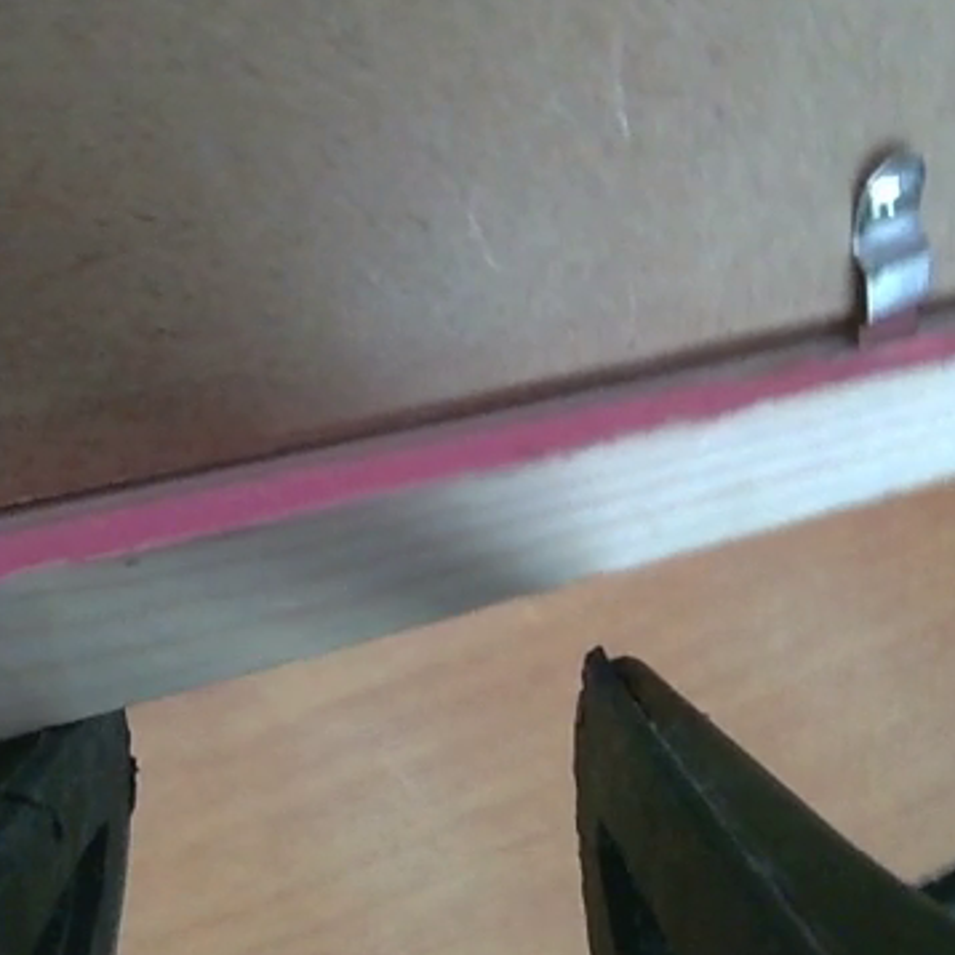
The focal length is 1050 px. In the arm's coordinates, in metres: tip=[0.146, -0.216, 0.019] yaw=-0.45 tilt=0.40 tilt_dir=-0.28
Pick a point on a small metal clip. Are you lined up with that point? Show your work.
Small metal clip: at (889, 244)
Going straight down, the gripper lands at: (304, 643)
Offset right in the picture ≈ 0.063 m
Offset up in the picture ≈ 0.037 m
Picture right, in the arm's axes = (cos(yaw), sin(yaw)) = (cos(-0.45), sin(-0.45)) = (0.900, -0.435)
Picture up, in the arm's axes = (-sin(yaw), cos(yaw)) = (0.435, 0.900)
Move = offset right × picture right + offset up × picture up = 0.063 × (0.900, -0.435) + 0.037 × (0.435, 0.900) = (0.073, 0.006) m
Goal = tip + move = (0.146, -0.216) + (0.073, 0.006) = (0.219, -0.210) m
Length of the move = √(0.073² + 0.006²) = 0.073 m
Lined up (within 0.02 m)? 0.073 ≥ 0.02, so no
